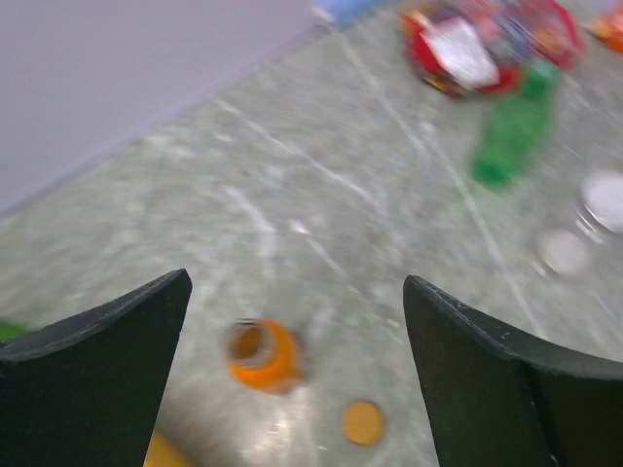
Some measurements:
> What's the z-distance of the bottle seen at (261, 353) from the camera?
30.5 cm
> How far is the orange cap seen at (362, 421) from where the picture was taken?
36.4 cm
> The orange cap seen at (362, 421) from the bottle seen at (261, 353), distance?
13.6 cm
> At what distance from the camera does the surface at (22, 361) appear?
6.5 cm
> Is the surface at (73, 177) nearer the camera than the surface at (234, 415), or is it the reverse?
the surface at (234, 415)
